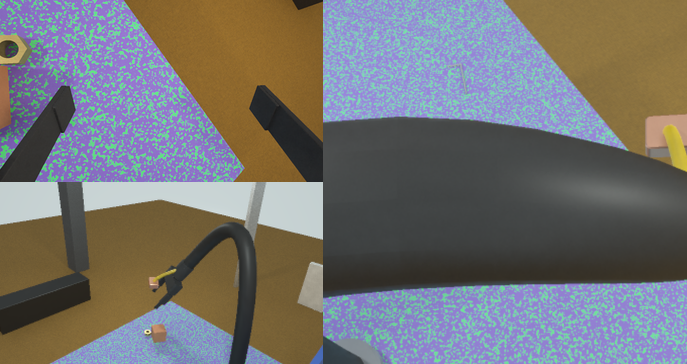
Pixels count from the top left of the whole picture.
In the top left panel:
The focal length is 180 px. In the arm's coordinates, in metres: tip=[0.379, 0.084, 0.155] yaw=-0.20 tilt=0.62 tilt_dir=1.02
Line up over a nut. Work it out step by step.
Nut: at (2, 46)
Spot straight below the gripper: (133, 88)
Error right in the picture ≈ -0.124 m
Error up in the picture ≈ 0.041 m
Picture right, in the arm's axes = (cos(yaw), sin(yaw)) = (cos(-0.20), sin(-0.20)) = (0.980, -0.199)
Picture up, in the arm's axes = (-sin(yaw), cos(yaw)) = (0.199, 0.980)
Move = error right * picture right + error up * picture up = -0.124 * (0.980, -0.199) + 0.041 * (0.199, 0.980) = (-0.113, 0.065) m
Goal = tip + move = (0.379, 0.084) + (-0.113, 0.065) = (0.266, 0.149) m
Length of the move = sqrt((-0.113)^2 + 0.065^2) = 0.130 m
Lined up to begin with (within 0.02 m)? 0.130 >= 0.02, so no
